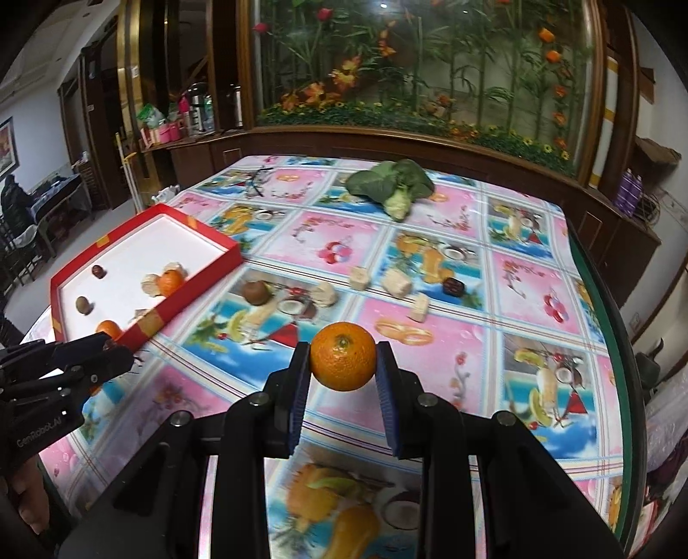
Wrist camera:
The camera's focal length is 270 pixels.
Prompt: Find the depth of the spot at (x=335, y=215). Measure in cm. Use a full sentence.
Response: The estimated depth of the spot at (x=335, y=215) from the camera is 38.5 centimetres.

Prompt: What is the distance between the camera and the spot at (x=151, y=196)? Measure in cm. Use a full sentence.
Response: Along the camera's viewing axis, the spot at (x=151, y=196) is 172.8 centimetres out.

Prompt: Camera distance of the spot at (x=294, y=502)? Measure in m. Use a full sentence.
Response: The z-distance from the camera to the spot at (x=294, y=502) is 0.123 metres.

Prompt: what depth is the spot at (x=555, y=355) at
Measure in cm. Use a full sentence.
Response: The spot at (x=555, y=355) is at a depth of 19.4 centimetres.

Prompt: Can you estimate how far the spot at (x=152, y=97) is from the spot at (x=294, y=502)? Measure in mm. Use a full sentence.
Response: From the spot at (x=294, y=502) to the spot at (x=152, y=97) it is 2310 millimetres.

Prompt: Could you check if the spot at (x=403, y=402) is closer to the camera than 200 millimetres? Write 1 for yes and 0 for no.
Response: 1

